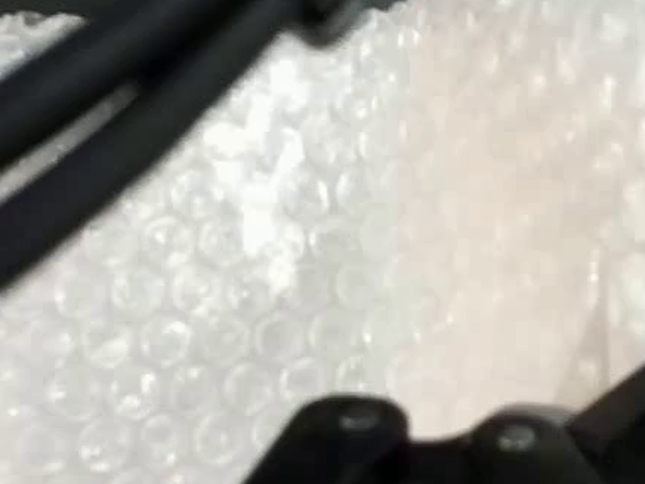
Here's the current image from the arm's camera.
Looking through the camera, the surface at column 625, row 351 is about 15.9 centimeters away.
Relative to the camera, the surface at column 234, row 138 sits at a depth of 27.3 centimeters.
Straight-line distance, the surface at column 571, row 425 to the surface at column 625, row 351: 3.1 centimeters.
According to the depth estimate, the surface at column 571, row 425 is 13.2 centimeters from the camera.
